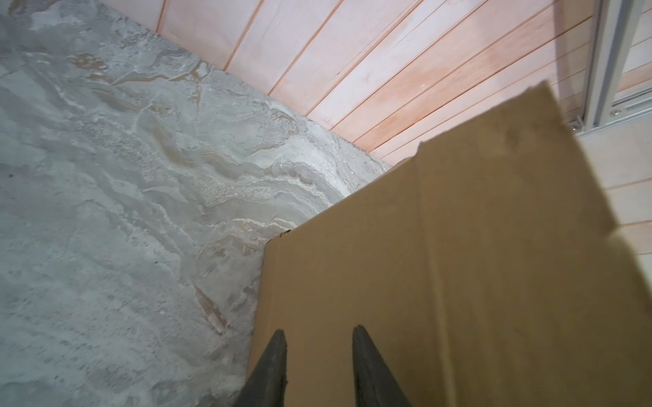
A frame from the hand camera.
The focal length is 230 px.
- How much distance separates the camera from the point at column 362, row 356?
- Roughly 7.6 centimeters.
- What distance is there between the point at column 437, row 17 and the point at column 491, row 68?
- Roughly 15.4 centimeters.
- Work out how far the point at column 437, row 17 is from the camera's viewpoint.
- Roughly 29.1 centimeters.
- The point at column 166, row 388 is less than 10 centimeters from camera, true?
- Nope.
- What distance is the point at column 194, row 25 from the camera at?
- Roughly 26.2 centimeters.
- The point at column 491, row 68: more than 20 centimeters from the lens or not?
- Yep.
